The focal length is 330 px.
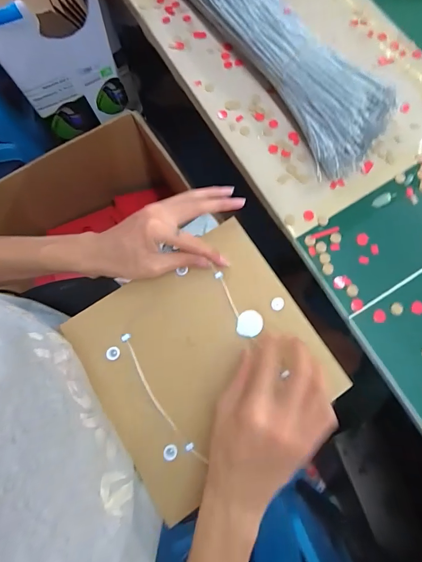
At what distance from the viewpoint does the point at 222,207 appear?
0.348 metres

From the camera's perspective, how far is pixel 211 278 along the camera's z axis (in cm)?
36.8

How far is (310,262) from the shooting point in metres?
0.427

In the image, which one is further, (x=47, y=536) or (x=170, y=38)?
(x=170, y=38)

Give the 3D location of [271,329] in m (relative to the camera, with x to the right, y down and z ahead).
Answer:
(0.066, 0.048, 0.360)

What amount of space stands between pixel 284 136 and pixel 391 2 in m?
0.432

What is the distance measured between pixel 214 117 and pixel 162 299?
28.1cm

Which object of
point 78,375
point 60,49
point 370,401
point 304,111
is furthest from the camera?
point 370,401

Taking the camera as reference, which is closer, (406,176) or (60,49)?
(406,176)

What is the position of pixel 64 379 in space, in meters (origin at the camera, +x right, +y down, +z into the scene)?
(-0.123, 0.080, 0.303)

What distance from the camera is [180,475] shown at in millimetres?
351

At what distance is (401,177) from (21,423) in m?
0.490

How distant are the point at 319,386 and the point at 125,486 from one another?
17.3 centimetres

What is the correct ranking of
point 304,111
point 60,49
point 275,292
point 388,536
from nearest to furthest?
1. point 275,292
2. point 304,111
3. point 60,49
4. point 388,536

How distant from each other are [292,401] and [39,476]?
180mm

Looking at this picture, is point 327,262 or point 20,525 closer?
point 20,525

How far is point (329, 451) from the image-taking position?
105.7cm

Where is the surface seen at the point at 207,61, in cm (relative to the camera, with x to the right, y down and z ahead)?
(-0.5, -34.2, 47.6)

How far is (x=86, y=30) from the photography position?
695 mm

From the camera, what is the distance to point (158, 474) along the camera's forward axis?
352 mm

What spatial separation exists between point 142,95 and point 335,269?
1.232 metres

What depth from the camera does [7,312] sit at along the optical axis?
270mm

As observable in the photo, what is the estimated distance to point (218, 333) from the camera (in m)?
0.361
